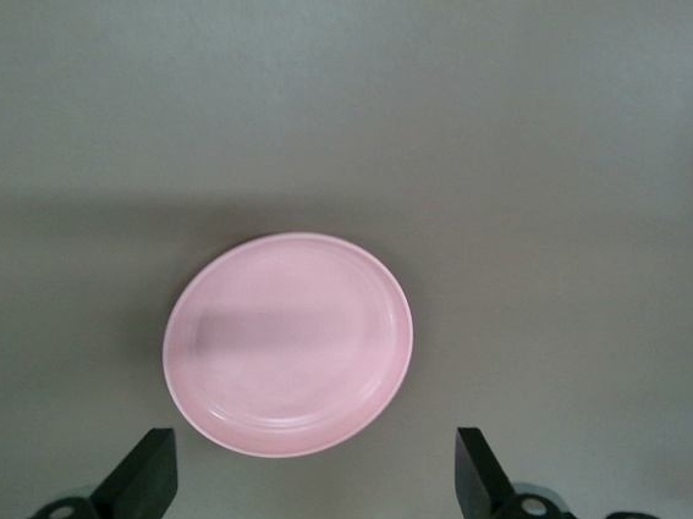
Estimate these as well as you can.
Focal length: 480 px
**Report the depth value at the point at (484,231). I need it in metres.**
0.414

**what is distance of the point at (81,309) to the camera
I need it in metres.**
0.346

**Checking: how far is the point at (648,147) from my camera right now, in metres?**
0.432

**The point at (174,291) to the point at (121,122), how far, in metres?**
0.126

